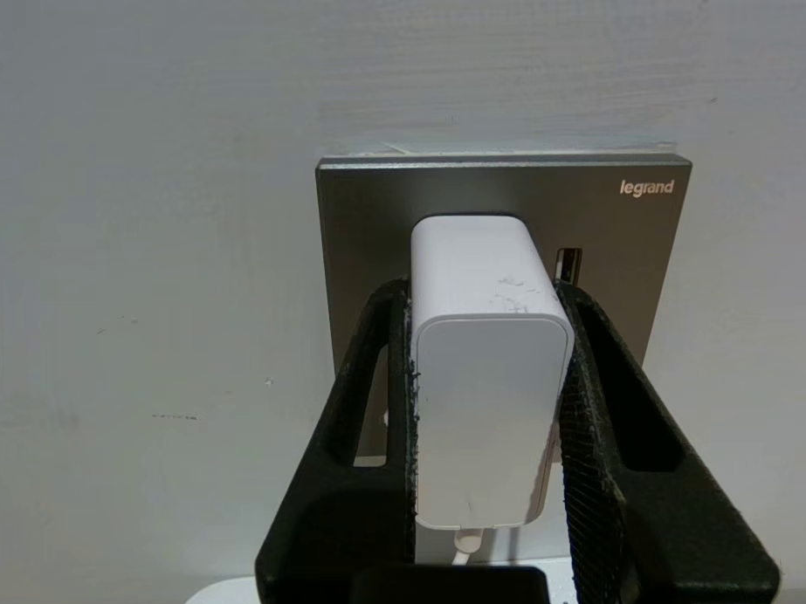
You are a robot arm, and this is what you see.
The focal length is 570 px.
Prompt: Which way, left or right in the image, would the adapter be shoved if the wall socket were pushed straight into it?
Response: Left

Prompt: To help someone find the adapter, should I tell them to look right of the wall socket in the image?
Response: No

